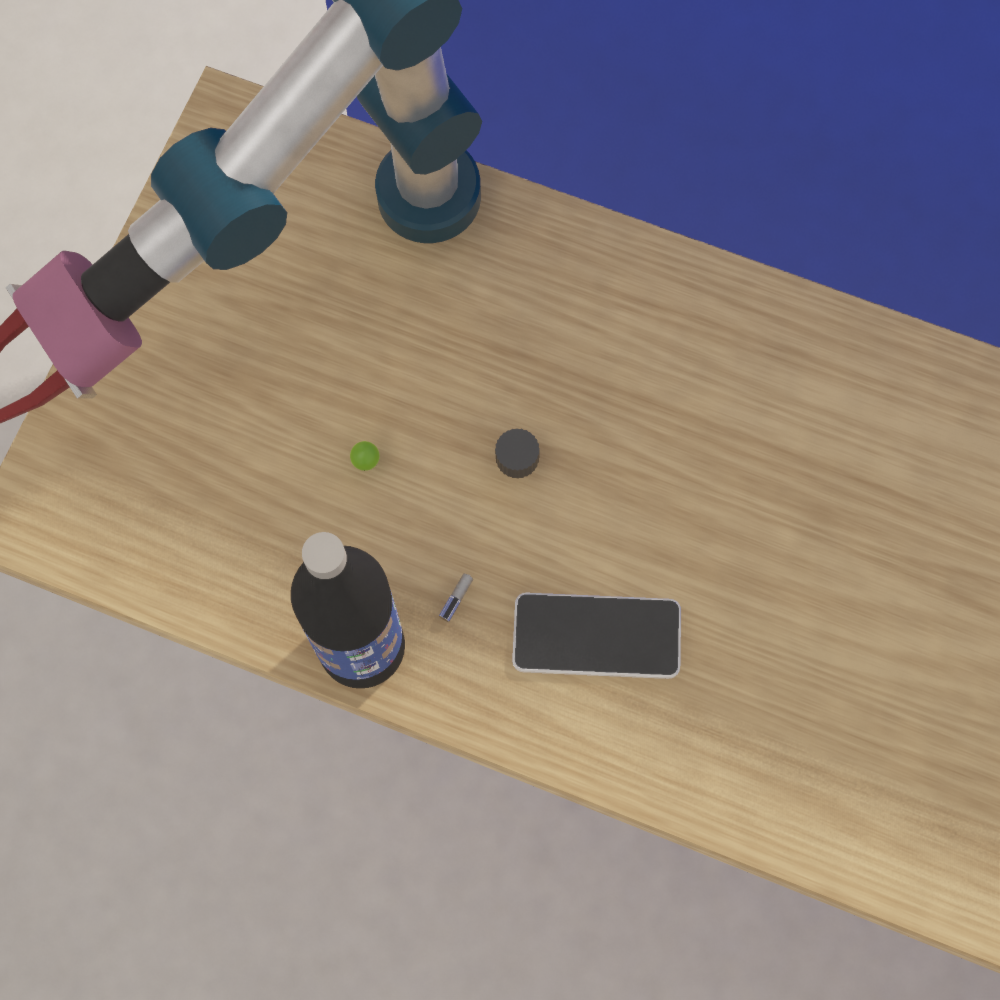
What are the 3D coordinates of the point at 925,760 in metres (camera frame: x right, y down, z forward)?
(0.362, 0.222, 1.464)

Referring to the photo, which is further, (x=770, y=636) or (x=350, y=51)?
(x=770, y=636)

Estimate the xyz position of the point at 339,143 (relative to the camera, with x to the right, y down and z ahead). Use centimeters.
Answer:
(-15.4, -34.1, 164.8)

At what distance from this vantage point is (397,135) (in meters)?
1.448

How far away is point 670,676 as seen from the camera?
4.861 feet

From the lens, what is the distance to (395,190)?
1594 millimetres

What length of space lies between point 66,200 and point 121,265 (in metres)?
1.419

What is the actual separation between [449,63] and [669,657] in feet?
2.779

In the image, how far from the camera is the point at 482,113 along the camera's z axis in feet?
6.815

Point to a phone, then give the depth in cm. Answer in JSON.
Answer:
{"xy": [597, 635], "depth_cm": 149.2}

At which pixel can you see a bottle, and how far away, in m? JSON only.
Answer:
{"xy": [347, 612], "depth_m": 1.288}

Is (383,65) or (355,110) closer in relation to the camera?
(383,65)

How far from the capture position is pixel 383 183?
1596 mm

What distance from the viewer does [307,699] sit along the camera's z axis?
2.444 metres

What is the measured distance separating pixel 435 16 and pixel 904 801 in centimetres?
74.8

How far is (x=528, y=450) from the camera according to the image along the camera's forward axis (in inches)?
60.15

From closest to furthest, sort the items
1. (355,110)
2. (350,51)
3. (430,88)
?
1. (350,51)
2. (430,88)
3. (355,110)

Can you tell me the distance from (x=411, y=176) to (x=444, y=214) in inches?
2.52

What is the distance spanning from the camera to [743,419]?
1559mm
